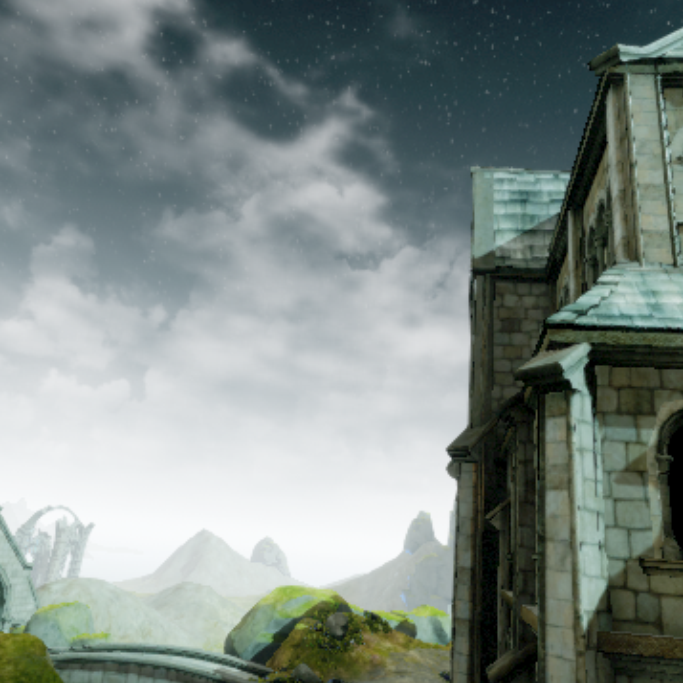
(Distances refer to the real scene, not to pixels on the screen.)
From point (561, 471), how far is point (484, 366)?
35.9ft

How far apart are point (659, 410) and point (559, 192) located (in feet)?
50.6

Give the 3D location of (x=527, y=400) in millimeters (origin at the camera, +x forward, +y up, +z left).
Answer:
(10627, -1016, -3328)

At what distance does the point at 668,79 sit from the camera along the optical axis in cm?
1007

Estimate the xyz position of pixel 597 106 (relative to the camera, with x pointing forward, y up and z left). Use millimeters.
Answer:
(11014, 4505, -4924)

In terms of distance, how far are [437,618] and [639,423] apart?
38.8 m

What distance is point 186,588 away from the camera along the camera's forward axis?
7898 centimetres

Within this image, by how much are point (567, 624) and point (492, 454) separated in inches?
419

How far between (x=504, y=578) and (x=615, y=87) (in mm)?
11027

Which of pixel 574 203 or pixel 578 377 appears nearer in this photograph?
pixel 578 377

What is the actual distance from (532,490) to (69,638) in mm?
31643

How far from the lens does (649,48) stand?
1082 cm

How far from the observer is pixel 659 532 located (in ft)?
23.1

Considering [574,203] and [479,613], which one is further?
[479,613]

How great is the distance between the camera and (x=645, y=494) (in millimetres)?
7173

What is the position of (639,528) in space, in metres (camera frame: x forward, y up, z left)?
(7.07, -2.19, -3.55)

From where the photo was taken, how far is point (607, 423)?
7.50m

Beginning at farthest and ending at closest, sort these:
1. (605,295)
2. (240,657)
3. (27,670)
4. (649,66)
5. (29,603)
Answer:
(29,603) → (240,657) → (27,670) → (649,66) → (605,295)

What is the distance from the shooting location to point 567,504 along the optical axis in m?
7.05

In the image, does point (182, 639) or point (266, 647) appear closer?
point (266, 647)

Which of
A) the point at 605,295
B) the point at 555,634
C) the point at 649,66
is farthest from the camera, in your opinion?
the point at 649,66

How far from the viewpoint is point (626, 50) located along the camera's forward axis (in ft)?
33.2

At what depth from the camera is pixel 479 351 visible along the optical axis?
18251mm
